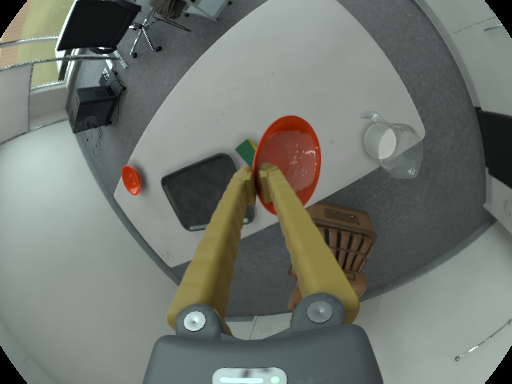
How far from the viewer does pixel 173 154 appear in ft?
2.034

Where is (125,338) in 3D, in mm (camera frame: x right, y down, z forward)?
(-1742, 1955, 1362)

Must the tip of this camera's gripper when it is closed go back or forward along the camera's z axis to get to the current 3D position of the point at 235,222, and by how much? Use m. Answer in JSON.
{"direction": "back", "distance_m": 0.097}

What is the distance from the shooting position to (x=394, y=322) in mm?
1039

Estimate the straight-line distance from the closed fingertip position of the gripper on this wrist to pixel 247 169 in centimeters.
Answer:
2.3

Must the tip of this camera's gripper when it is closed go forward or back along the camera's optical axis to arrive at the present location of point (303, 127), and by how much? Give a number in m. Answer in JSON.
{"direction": "forward", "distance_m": 0.030}

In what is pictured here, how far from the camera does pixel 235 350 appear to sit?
0.036 meters

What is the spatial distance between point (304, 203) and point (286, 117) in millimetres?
145

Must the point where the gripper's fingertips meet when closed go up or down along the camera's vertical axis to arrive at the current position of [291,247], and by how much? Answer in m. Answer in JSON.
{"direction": "down", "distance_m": 0.046}

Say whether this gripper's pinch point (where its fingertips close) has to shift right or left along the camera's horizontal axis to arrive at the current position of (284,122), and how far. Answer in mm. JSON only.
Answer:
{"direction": "right", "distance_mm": 37}

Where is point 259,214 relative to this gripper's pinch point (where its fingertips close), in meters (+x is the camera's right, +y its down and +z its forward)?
(0.010, 0.092, 0.386)

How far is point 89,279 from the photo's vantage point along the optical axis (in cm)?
143.4

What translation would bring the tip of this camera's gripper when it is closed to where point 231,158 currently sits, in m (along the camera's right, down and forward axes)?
(-0.078, -0.089, 0.310)

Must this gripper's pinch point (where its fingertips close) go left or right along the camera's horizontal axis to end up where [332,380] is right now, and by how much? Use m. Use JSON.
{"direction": "right", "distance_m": 0.016}

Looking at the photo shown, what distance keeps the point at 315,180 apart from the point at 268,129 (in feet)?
0.466

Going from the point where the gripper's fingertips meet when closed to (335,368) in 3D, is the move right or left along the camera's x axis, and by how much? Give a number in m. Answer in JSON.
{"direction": "right", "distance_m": 0.017}

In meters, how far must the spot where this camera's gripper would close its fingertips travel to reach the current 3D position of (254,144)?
0.314

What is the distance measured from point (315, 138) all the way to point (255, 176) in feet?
0.455

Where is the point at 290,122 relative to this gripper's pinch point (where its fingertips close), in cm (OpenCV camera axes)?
(4.8, -8.6, 1.1)

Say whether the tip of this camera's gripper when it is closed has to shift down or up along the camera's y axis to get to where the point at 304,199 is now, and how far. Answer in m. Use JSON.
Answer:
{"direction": "down", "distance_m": 0.027}
